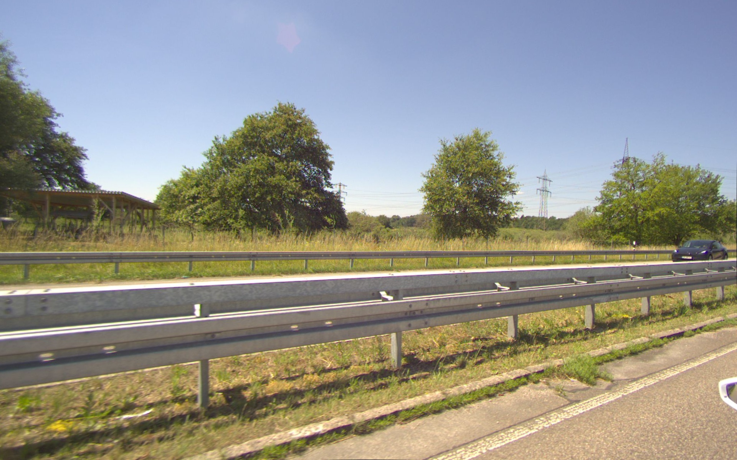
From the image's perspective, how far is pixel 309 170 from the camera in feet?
121

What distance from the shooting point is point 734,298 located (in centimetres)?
884

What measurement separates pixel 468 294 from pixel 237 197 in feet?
99.7

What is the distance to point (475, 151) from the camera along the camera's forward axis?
104ft

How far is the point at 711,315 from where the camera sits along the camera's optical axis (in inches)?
266

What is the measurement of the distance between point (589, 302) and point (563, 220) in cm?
5442

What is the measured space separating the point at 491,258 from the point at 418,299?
18.5 metres

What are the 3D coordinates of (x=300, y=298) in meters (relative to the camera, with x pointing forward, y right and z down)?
(3.98, -0.75, 0.66)

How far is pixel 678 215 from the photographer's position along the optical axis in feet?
158

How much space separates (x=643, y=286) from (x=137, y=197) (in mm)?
36729

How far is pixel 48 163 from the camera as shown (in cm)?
4215

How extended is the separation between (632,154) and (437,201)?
36.6m

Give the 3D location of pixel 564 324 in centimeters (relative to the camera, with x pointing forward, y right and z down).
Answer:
(604, 309, 142)

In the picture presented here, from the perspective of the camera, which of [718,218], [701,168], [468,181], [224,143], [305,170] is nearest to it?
[468,181]

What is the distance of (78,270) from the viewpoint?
36.3ft

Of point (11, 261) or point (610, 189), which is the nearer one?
point (11, 261)

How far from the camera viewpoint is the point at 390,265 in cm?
1582

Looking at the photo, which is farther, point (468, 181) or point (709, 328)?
point (468, 181)

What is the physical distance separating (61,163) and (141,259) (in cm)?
4362

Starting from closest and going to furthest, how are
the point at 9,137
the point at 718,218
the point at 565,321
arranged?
the point at 565,321 < the point at 9,137 < the point at 718,218

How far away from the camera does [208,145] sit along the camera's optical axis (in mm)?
35604

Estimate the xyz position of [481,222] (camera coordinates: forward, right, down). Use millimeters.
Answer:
(30990, 8995, -804)
